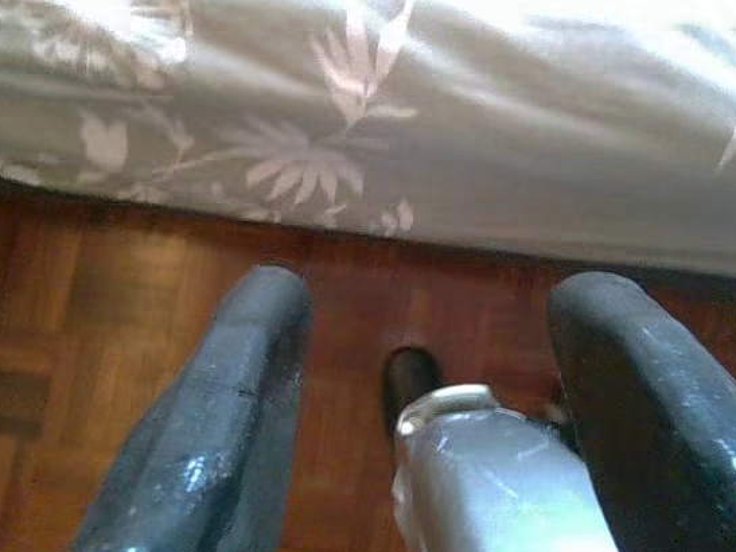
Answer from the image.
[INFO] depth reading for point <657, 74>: 23 centimetres
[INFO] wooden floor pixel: <80, 310>
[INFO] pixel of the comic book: Comic book not visible
